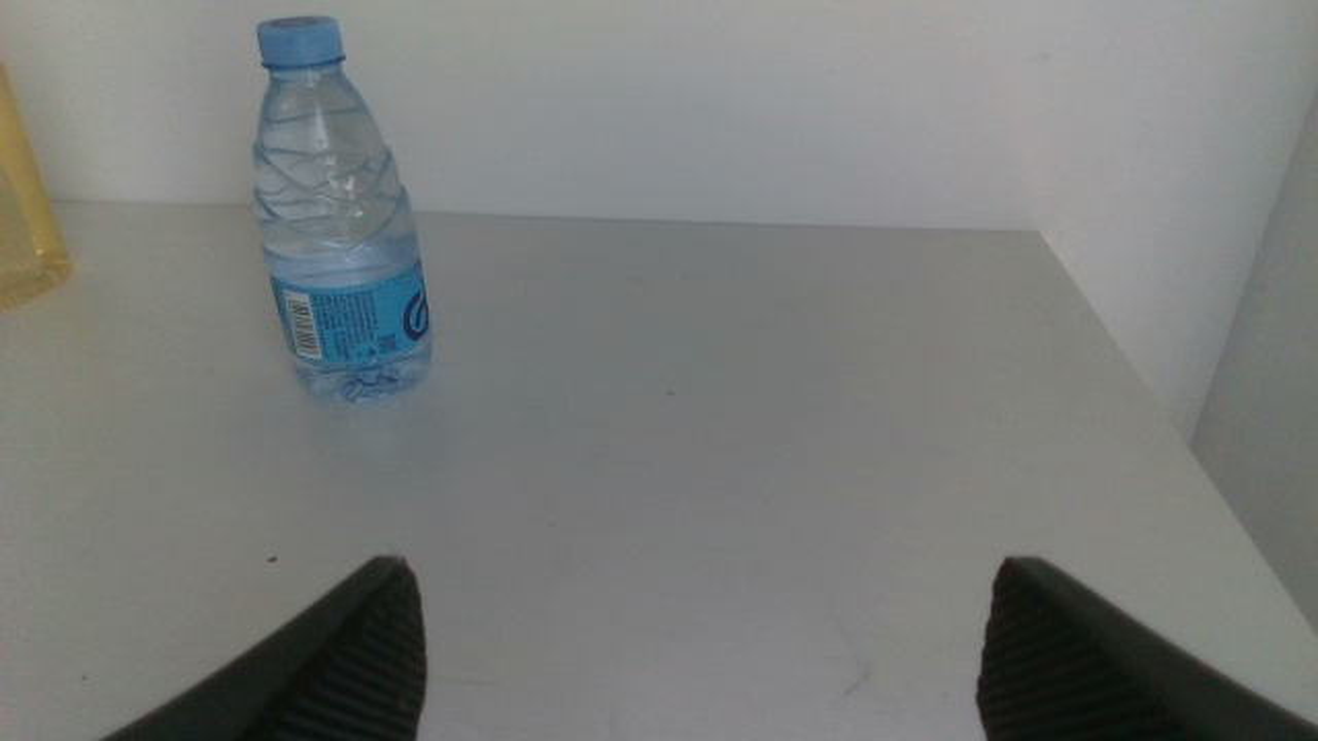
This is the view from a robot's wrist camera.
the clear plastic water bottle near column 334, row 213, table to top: 15.9 centimetres
